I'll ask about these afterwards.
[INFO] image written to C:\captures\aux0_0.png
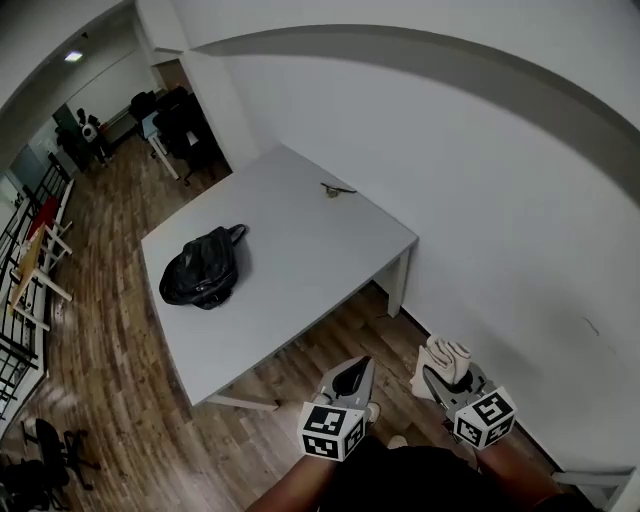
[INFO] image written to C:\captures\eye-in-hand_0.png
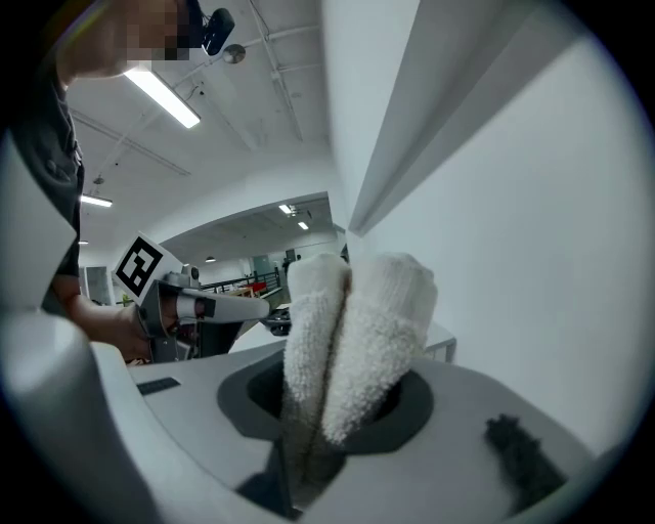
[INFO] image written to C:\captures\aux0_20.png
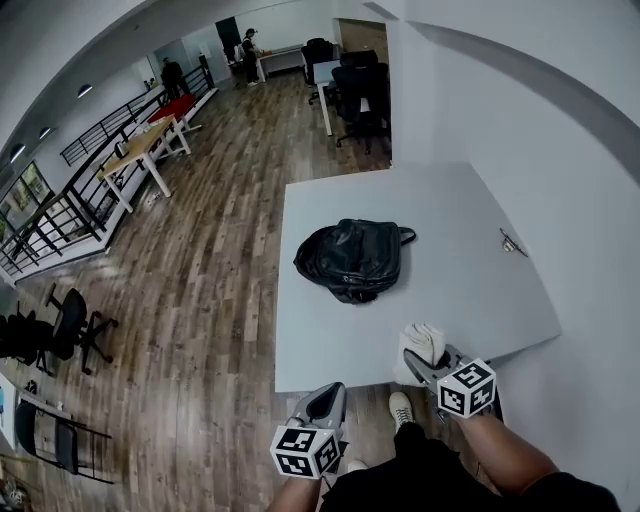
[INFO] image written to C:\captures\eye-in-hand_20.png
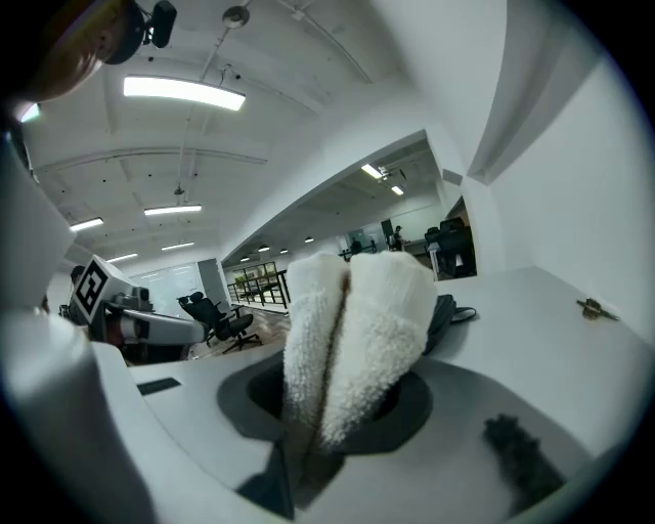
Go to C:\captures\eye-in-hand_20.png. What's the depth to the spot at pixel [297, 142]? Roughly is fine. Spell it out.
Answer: Two hundred twenty-five centimetres.
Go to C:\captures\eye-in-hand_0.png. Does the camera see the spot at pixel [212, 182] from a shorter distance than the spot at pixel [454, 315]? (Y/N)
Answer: N.
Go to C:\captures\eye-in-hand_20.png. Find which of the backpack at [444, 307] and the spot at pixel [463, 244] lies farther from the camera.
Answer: The spot at pixel [463, 244].
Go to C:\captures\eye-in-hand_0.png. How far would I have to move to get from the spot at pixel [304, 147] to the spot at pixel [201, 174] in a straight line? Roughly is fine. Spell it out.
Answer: Two hundred fourteen centimetres.
